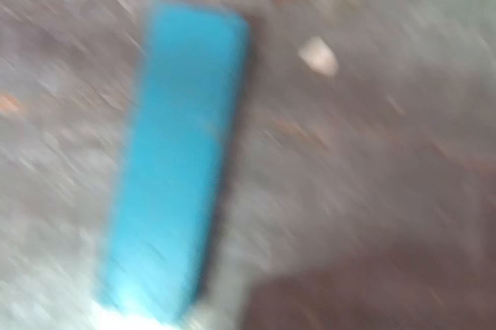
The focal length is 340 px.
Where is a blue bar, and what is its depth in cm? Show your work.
Pixel: (196, 43)
Edge pixels: (125, 153), (221, 171)
Span in pixels = √((221 - 125)² + (171 - 153)²) = 98 px
Actual span ≈ 3.0 cm
Distance = focal length × actual span / span in pixels = 340 × 3.0 / 98 = 10.4 cm
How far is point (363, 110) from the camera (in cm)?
11.0
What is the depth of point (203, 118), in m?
0.10
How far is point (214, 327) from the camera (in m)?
0.11
